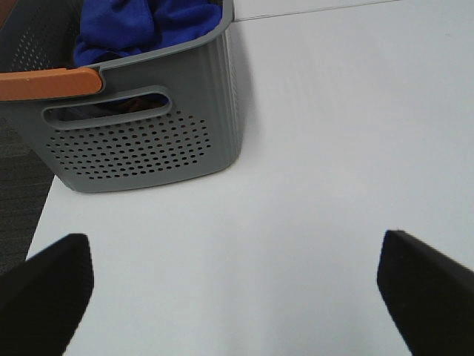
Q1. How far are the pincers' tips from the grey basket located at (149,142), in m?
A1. 0.291

